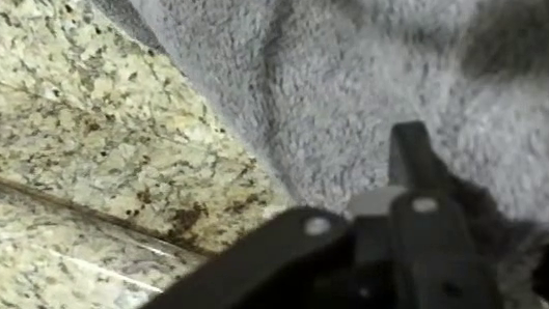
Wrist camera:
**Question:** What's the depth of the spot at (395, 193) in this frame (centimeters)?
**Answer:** 13.3 centimeters.

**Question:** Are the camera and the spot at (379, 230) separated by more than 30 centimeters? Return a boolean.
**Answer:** False

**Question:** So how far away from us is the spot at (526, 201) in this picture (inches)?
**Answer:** 5.5 inches.

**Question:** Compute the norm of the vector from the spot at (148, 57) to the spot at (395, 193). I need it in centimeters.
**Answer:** 35.4 centimeters.

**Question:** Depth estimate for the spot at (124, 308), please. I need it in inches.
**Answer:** 17.4 inches.

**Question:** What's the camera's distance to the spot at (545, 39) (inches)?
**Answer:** 5.6 inches.

